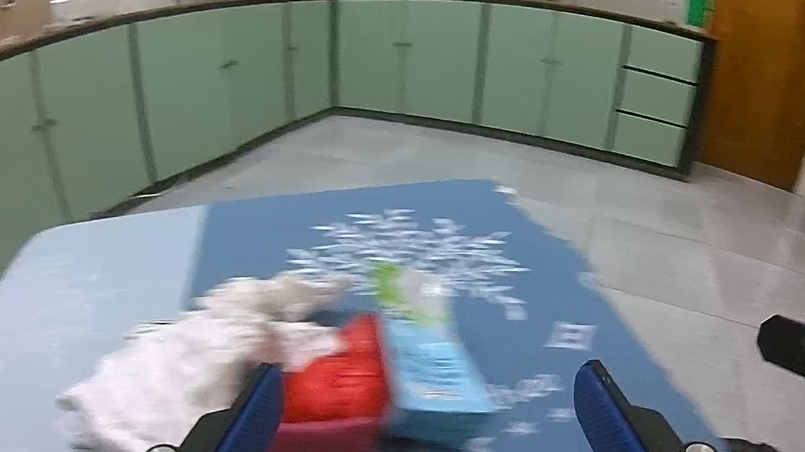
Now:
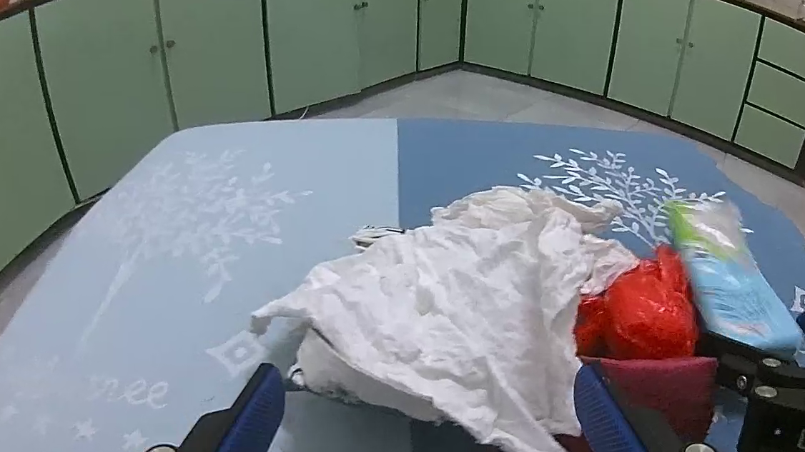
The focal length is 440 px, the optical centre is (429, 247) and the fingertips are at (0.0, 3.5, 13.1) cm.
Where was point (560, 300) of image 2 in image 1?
[228, 381]
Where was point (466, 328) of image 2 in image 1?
[162, 404]
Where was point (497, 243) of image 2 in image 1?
[198, 338]
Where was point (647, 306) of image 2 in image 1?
[313, 378]
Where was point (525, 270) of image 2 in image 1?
[209, 359]
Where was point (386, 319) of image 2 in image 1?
[121, 399]
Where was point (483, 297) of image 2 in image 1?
[182, 380]
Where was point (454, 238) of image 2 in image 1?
[173, 336]
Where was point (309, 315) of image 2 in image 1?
[79, 398]
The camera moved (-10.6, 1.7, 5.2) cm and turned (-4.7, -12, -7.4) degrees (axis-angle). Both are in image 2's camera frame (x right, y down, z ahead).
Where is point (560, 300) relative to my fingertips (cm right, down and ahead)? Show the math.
Same point in image 1: (228, 381)
Lens distortion: too large to triangulate
Depth ≈ 13.2 cm
Right of the camera ≈ 4.1 cm
Down from the camera ≈ 1.7 cm
From the fingertips = (right, down, depth) - fingertips = (4.1, 1.7, 13.2) - (0.0, 3.5, 13.1) = (4.1, -1.8, 0.1) cm
Between the fingers? maybe
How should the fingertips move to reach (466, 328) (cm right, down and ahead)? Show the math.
Same point in image 1: (162, 404)
Lens distortion: too large to triangulate
Depth ≈ 13.9 cm
Right of the camera = (x - centre x) · depth / focal length = (466 - 429) · 13.9 / 440 = 1.2 cm
Down from the camera = (y - centre y) · depth / focal length = (328 - 247) · 13.9 / 440 = 2.6 cm
From the fingertips = (right, down, depth) - fingertips = (1.2, 2.6, 13.9) - (0.0, 3.5, 13.1) = (1.2, -0.9, 0.8) cm
Between the fingers? maybe
